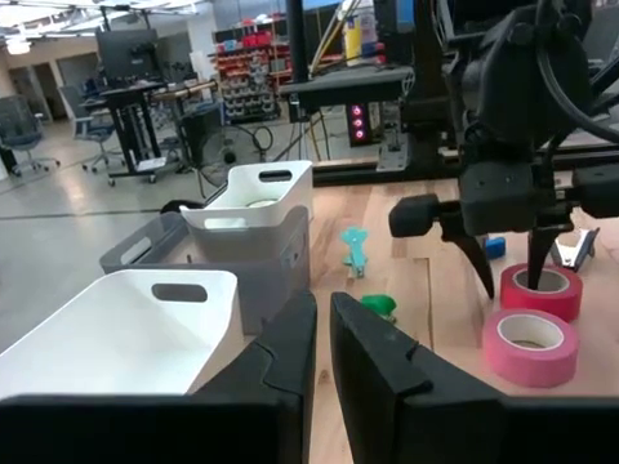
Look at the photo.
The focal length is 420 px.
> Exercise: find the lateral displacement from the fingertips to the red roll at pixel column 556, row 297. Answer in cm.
Right: 21.5 centimeters
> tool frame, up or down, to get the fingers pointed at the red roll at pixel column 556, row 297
Down
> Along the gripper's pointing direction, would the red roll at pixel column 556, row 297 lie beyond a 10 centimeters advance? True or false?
True
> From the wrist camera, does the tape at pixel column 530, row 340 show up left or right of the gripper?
Right
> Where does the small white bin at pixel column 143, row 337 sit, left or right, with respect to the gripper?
Left
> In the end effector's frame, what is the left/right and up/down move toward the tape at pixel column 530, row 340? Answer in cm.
Right: 18.4 centimeters / down: 13.4 centimeters
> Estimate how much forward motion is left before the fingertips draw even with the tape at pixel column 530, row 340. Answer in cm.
Around 18.3 centimeters
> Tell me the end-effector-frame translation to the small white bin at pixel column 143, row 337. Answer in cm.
Left: 15.5 centimeters / down: 18.9 centimeters / forward: 27.0 centimeters
